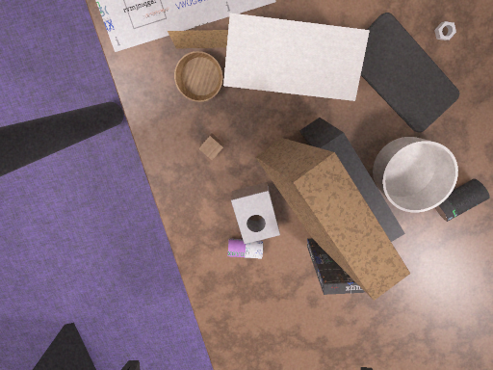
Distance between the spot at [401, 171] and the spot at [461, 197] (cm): 8.4
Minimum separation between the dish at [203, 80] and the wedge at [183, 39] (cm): 0.9
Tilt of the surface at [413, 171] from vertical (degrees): 90
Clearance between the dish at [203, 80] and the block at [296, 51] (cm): 0.6
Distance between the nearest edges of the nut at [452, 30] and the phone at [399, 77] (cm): 2.1
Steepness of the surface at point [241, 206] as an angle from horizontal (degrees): 0
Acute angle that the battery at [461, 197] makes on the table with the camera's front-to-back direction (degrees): 57
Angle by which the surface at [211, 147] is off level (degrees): 0
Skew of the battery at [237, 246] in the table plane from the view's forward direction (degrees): 85
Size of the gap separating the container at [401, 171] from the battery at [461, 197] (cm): 1.5
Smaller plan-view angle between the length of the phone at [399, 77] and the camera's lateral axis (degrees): 42
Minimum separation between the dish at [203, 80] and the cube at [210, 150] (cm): 4.4
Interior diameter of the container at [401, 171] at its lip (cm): 8.9
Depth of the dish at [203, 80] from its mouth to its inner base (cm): 2.1
